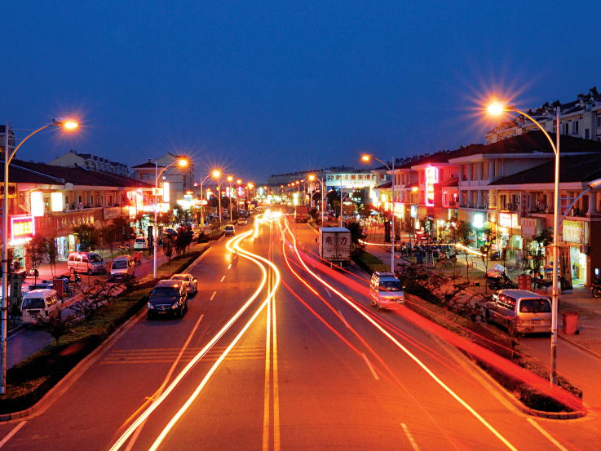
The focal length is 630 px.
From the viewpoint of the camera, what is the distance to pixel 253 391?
1628 cm

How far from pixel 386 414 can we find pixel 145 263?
41.5 meters

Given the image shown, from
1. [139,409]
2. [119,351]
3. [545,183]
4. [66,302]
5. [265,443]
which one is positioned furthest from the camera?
[545,183]

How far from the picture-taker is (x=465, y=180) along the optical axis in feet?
211

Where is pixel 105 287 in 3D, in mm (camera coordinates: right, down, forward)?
(-10212, 3251, 32599)

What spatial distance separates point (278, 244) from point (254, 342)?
4769cm

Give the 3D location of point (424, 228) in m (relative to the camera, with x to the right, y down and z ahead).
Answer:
(13.91, 0.38, 71.27)

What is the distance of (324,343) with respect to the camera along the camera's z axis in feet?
72.8

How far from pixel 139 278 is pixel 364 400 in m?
29.4

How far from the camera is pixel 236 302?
31.8m

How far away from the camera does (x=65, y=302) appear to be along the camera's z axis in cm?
3239

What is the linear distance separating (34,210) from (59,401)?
106 feet

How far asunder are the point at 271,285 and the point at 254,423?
25.0 m

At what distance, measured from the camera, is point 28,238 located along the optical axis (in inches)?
1628

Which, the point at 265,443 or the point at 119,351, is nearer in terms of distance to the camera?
the point at 265,443

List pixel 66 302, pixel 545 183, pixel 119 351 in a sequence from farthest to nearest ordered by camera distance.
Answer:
pixel 545 183
pixel 66 302
pixel 119 351

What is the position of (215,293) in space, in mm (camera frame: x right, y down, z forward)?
(-4835, 3861, 35655)

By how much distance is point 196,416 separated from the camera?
14250 mm

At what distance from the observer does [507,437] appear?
13.1 metres

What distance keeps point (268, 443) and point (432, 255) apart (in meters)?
37.8

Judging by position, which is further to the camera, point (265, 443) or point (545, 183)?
point (545, 183)

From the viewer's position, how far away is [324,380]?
17.3m

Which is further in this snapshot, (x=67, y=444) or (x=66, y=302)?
(x=66, y=302)
